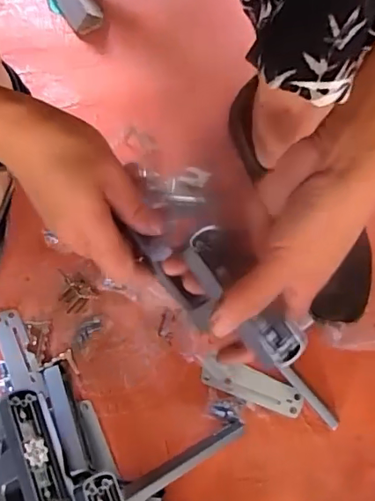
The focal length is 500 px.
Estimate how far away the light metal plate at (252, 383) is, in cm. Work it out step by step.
Opposite edges: (201, 364), (301, 409)
True span ≈ 10.2 cm
Span in pixels = √((301 − 201)² + (409 − 364)²) = 110 px
Distance = focal length × true span ÷ span in pixels = 500 × 10.2 ÷ 110 = 46.4 cm
